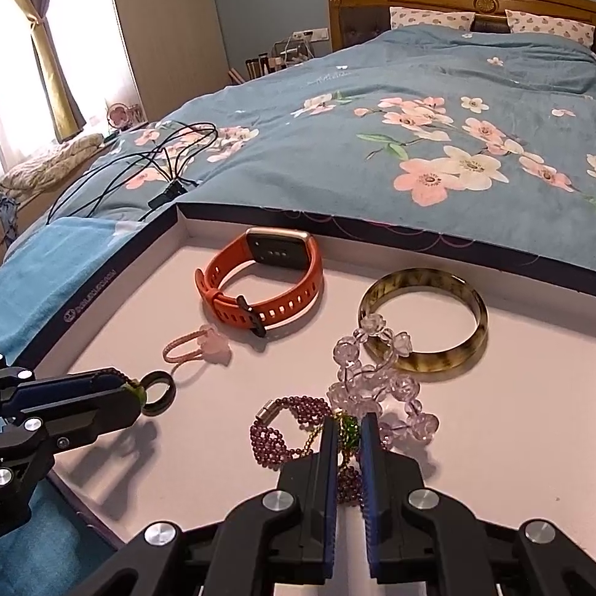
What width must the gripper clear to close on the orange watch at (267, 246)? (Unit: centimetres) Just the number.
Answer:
6.5
